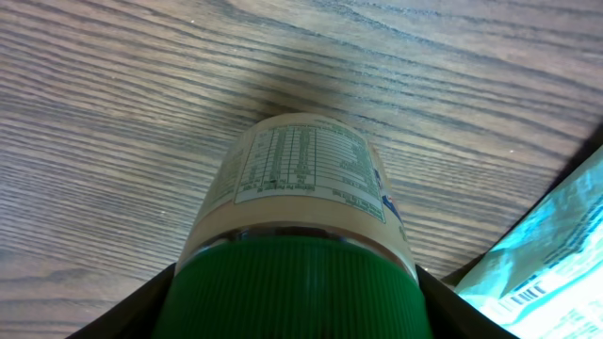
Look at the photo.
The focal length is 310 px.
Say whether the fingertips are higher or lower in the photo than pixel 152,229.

lower

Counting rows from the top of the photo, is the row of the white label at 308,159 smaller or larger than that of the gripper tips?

smaller

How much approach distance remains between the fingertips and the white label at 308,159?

7 millimeters

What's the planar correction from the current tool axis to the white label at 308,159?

right 3 millimeters, then up 38 millimeters

